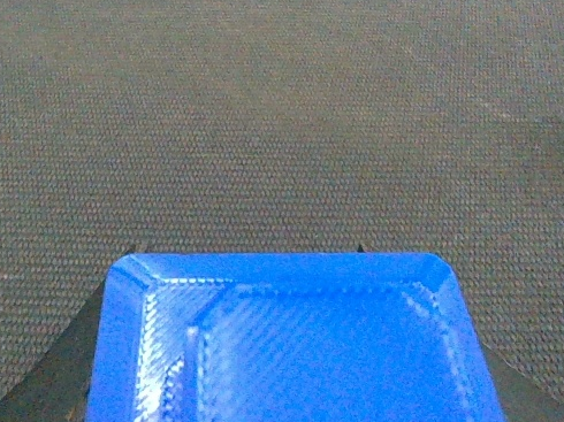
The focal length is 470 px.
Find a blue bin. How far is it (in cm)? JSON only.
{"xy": [257, 340], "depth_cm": 6.1}
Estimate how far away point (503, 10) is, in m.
0.20
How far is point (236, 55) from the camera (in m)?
0.18
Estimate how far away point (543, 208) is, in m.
0.14
